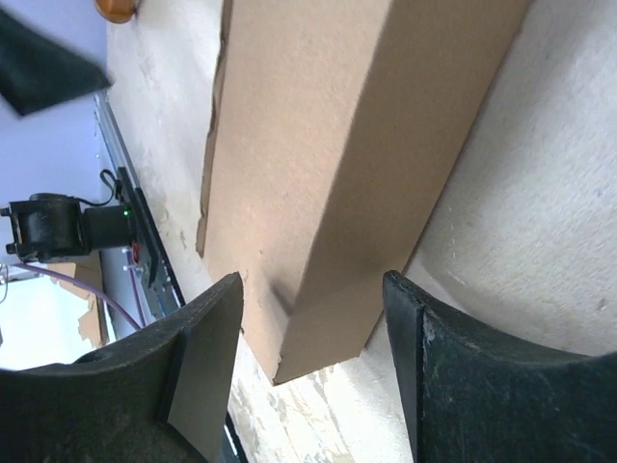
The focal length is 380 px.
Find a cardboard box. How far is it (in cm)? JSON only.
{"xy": [352, 100], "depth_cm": 10.3}
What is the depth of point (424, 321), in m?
0.094
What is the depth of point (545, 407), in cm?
4.9
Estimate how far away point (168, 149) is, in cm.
41.5
